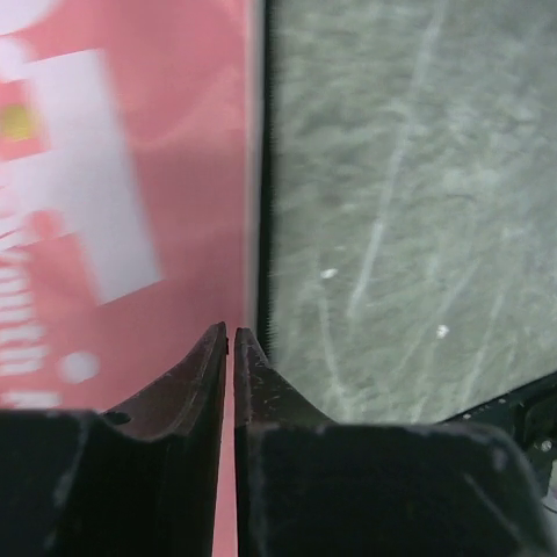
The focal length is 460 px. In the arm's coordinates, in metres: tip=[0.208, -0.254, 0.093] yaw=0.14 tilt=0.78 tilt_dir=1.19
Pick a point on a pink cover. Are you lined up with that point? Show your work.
Pink cover: pixel (63, 136)
Where the gripper would land, going straight down: (183, 299)
Gap right in the image ≈ -0.045 m
Gap up in the image ≈ 0.064 m
Image right, in the arm's axes = (cos(yaw), sin(yaw)) = (cos(0.14), sin(0.14)) = (0.990, 0.140)
Image up, in the arm's axes = (-sin(yaw), cos(yaw)) = (-0.140, 0.990)
Move = gap right × image right + gap up × image up = -0.045 × (0.990, 0.140) + 0.064 × (-0.140, 0.990) = (-0.054, 0.057) m
Target = tip + move = (0.208, -0.254) + (-0.054, 0.057) = (0.154, -0.197) m
Length of the move = √((-0.054)² + 0.057²) = 0.079 m
Lined up (within 0.02 m)? 0.079 ≥ 0.02, so no
